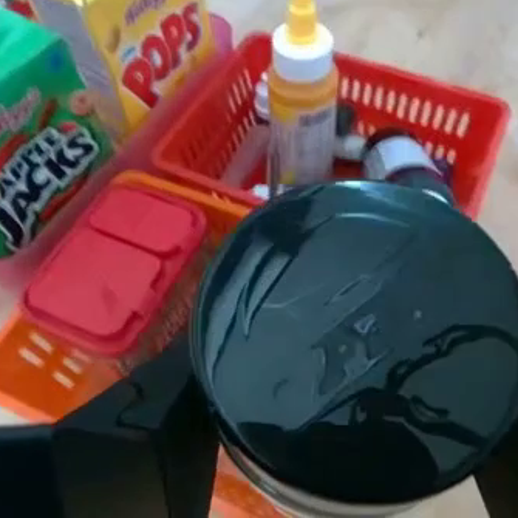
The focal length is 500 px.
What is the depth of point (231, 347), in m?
0.07
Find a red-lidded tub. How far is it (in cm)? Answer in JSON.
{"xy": [118, 263], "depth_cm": 17.5}
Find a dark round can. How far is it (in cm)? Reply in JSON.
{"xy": [364, 333], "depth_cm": 7.3}
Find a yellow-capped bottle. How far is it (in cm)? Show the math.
Location: (299, 87)
Opposite edges: (266, 88), (337, 88)
Size in pixels = 337 - 266 = 71 px
Actual size ≈ 3.3 cm
Depth = focal length × actual size / size in pixels = 500 × 3.3 / 71 = 23.2 cm
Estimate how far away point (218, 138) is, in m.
0.28
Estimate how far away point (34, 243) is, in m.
0.21
